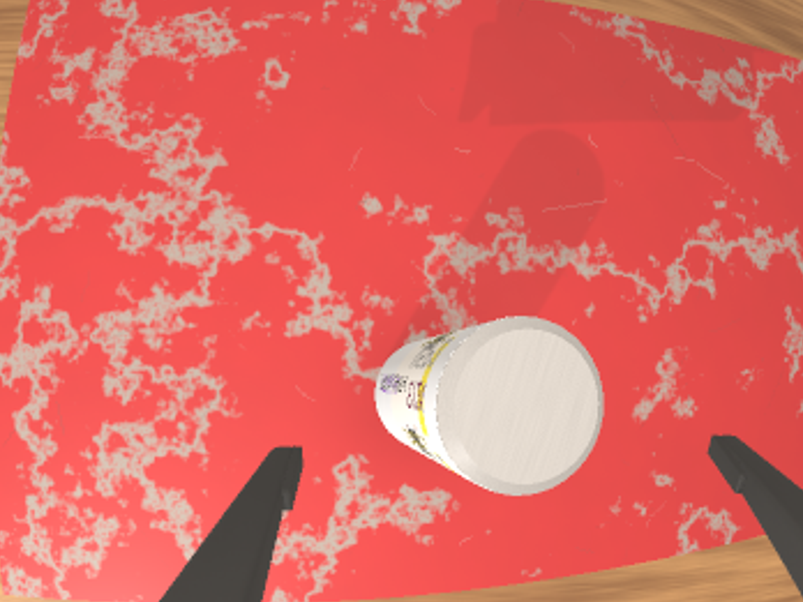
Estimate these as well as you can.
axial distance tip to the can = 0.045m
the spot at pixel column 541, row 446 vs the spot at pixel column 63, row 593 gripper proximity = the spot at pixel column 541, row 446
